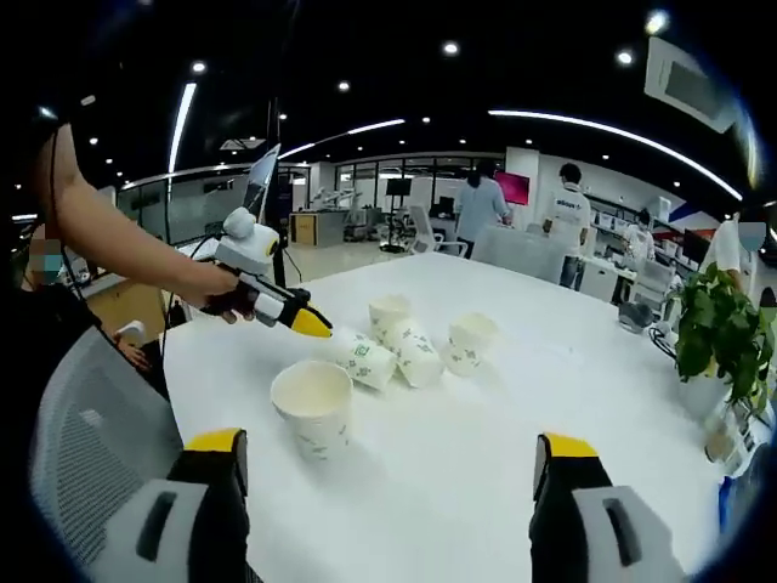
To grasp the white paper cup at column 419, row 361, the gripper must open about 52 millimetres.
In camera coordinates, the white paper cup at column 419, row 361 has a depth of 335 millimetres.
The object referred to as the white paper cup at column 419, row 361 is roughly 108 millimetres long.
